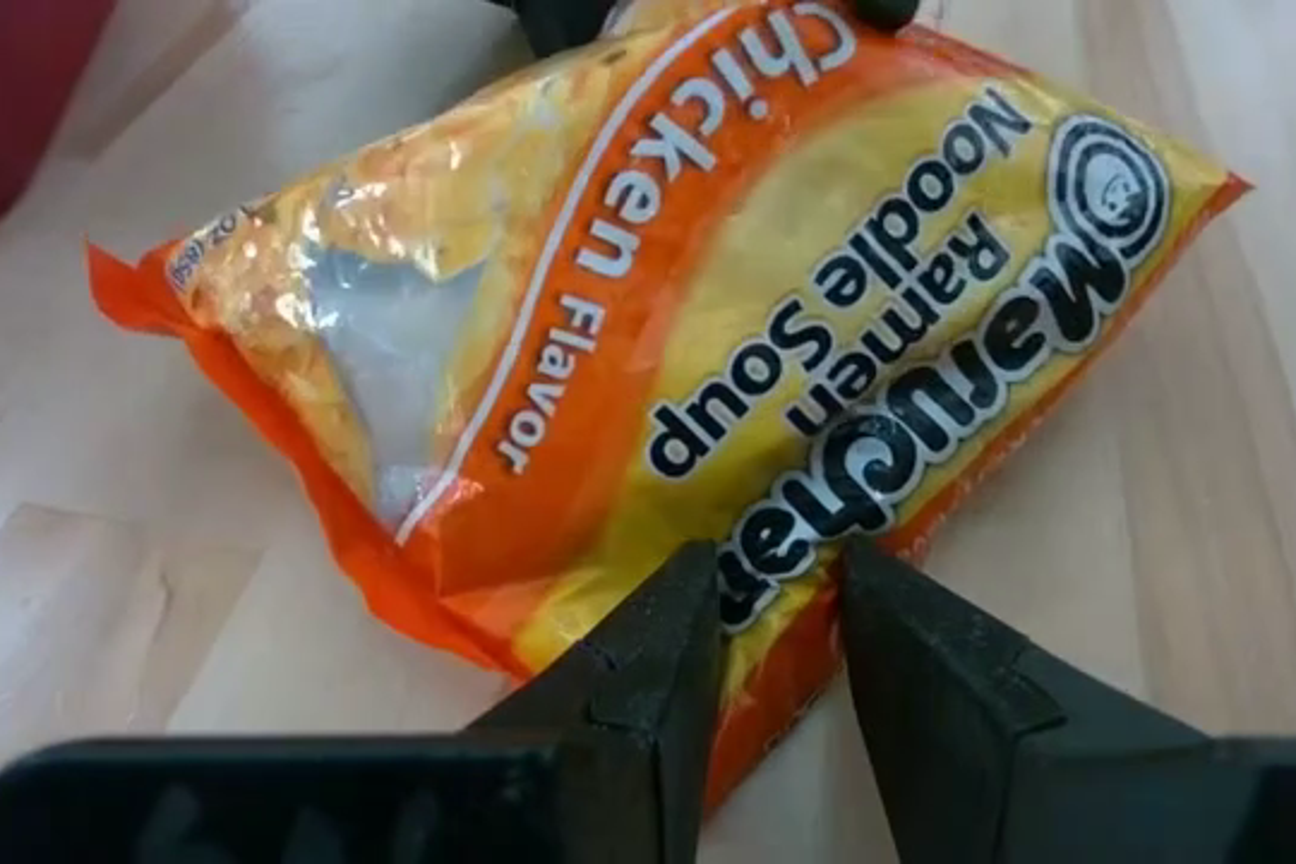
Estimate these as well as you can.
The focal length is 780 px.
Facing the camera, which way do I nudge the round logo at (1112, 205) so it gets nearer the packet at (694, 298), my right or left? right
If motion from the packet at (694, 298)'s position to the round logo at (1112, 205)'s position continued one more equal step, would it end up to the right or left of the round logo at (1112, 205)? right
